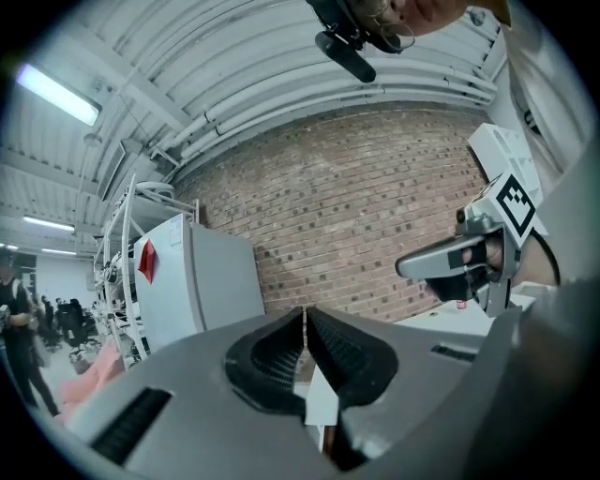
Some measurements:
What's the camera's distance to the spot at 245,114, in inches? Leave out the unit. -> 35.8
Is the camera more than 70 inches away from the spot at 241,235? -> nope
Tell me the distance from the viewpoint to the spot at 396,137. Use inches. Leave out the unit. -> 35.3
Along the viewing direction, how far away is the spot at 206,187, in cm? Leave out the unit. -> 123.0
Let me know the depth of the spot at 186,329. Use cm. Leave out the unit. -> 38.0
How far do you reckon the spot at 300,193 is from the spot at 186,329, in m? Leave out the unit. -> 1.004
